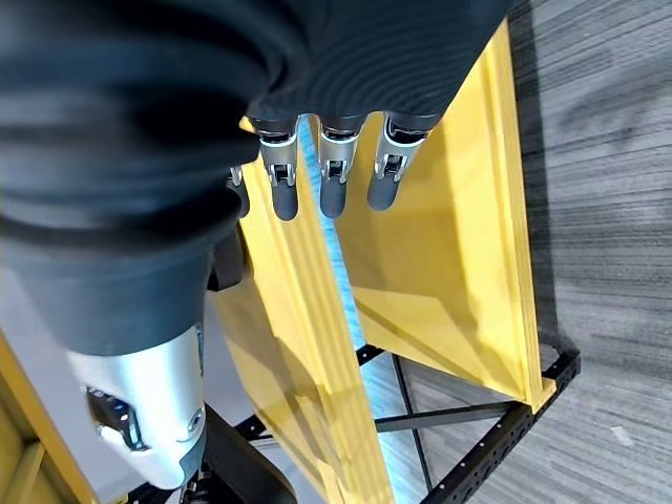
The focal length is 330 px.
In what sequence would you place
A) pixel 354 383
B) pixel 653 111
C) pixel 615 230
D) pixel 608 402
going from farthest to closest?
pixel 608 402 → pixel 615 230 → pixel 653 111 → pixel 354 383

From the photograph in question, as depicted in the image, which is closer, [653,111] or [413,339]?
[653,111]

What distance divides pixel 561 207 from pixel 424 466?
39.42 inches

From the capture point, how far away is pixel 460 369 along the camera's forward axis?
0.662 m

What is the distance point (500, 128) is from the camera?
43.5cm

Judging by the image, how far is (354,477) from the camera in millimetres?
347

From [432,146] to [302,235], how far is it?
0.356 meters

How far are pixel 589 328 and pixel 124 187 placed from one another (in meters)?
0.758

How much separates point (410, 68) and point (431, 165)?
518 mm

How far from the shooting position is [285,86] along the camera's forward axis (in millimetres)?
72

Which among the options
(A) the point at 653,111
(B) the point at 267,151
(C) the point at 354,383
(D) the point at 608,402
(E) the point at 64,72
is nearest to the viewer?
(E) the point at 64,72

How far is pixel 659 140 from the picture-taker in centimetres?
44.2

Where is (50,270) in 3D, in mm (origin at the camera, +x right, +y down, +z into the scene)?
(-43, 0, 53)

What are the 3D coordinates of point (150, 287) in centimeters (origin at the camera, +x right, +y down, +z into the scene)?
(-3.1, 0.3, 6.1)

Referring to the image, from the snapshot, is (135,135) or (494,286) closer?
(135,135)

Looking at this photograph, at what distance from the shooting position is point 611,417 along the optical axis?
620 mm

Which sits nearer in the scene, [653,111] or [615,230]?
[653,111]

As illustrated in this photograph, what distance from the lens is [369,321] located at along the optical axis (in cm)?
88.4

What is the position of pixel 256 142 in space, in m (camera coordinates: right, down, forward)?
(-0.013, -0.025, 0.067)

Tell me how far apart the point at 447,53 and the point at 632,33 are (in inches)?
22.87

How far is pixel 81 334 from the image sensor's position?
0.210ft

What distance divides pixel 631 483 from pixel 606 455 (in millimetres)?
63

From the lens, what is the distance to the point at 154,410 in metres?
0.081
